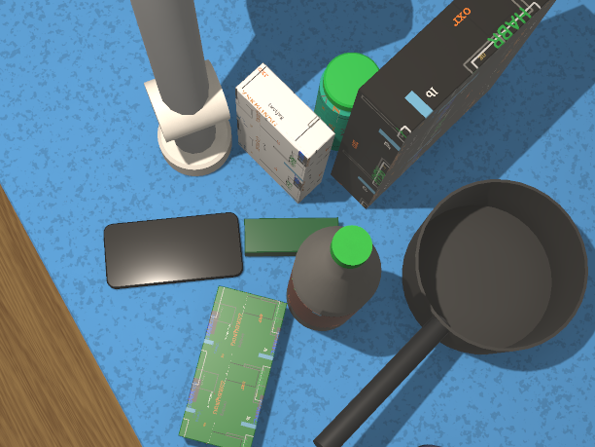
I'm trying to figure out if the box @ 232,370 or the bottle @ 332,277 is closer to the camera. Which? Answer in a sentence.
In this photo, of the box @ 232,370 and the bottle @ 332,277, the one closer to the camera is the bottle.

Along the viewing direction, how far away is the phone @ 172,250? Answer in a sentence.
The distance between the camera and the phone @ 172,250 comes out to 0.937 m.

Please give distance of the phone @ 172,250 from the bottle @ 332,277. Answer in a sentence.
The phone @ 172,250 and the bottle @ 332,277 are 0.280 m apart.

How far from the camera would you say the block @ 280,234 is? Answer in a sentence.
The camera is separated from the block @ 280,234 by 0.928 m.

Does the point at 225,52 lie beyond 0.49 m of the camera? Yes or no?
Yes

